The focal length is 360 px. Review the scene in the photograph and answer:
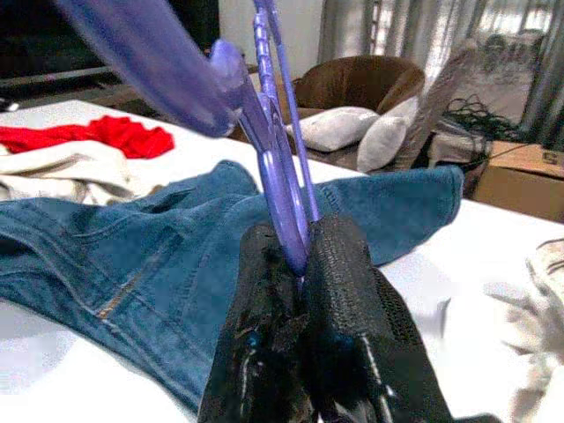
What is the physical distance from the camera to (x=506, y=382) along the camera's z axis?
0.906ft

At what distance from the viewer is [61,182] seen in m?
0.40

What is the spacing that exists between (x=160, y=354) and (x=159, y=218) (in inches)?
4.43

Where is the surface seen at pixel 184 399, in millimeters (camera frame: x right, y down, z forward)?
(-66, 133, 246)

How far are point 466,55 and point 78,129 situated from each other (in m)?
1.04

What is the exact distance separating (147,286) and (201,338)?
6.7 centimetres

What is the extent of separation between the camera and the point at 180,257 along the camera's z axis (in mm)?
300

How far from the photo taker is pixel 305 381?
61mm

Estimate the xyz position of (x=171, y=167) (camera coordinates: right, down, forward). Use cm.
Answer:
(-16.5, -6.1, 54.2)

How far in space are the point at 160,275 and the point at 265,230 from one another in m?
0.24

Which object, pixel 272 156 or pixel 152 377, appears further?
pixel 152 377

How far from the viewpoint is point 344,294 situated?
0.202ft

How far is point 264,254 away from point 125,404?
0.758 feet

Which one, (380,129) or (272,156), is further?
(380,129)

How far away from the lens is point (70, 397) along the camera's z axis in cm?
24.3

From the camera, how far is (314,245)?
7.6cm

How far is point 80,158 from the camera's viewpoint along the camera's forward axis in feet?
1.39

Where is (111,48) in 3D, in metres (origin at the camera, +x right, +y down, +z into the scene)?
(-0.022, -0.021, 0.046)

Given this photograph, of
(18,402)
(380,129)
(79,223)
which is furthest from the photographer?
(380,129)

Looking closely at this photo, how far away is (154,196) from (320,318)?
0.38 m

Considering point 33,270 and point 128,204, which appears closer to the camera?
point 33,270

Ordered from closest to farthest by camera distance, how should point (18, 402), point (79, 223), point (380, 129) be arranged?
1. point (18, 402)
2. point (79, 223)
3. point (380, 129)

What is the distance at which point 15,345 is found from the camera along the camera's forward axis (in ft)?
0.88
